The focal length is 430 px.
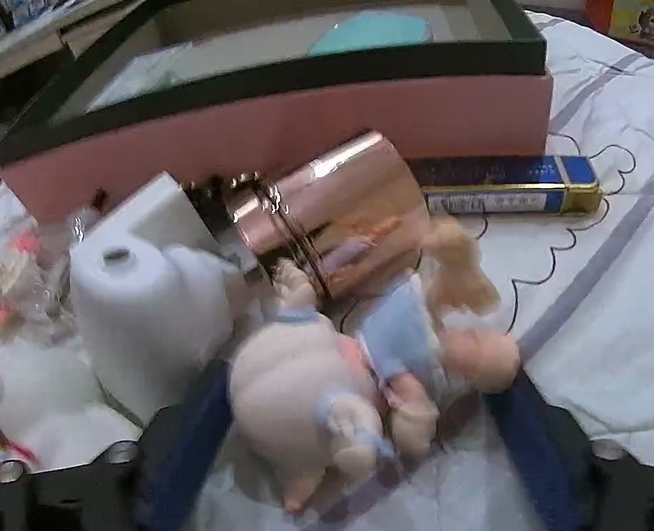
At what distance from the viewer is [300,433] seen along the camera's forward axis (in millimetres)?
93

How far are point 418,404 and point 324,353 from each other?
2.5 cm

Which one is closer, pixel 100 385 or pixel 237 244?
pixel 100 385

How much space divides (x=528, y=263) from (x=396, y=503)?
0.088m

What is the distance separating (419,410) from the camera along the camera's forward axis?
92 millimetres

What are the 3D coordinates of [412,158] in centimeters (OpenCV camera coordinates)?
(3.3, -4.1, 16.0)

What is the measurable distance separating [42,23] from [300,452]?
5.034ft

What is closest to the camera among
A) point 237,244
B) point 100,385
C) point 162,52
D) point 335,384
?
point 335,384

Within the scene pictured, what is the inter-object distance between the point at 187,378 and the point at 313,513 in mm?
51

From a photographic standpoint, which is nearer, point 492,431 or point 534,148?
point 492,431

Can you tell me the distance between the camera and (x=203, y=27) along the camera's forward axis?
13.13 inches

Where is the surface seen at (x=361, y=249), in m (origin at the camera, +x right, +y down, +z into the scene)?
(0.010, -0.005, 0.124)

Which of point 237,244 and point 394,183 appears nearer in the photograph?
point 394,183

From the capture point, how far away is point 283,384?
3.74 inches

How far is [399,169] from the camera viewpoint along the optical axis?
0.122 meters

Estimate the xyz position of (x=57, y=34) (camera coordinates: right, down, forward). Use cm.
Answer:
(-80.4, -66.2, 92.3)

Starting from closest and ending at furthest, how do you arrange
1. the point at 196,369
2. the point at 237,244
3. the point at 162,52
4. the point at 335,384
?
the point at 335,384, the point at 196,369, the point at 237,244, the point at 162,52

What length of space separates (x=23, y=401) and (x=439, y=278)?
0.570 ft

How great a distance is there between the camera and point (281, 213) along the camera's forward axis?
0.120 meters

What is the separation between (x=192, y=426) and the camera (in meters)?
0.086

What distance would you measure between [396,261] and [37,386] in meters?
0.156

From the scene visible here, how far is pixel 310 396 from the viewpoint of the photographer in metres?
0.094

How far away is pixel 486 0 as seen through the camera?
0.637 feet
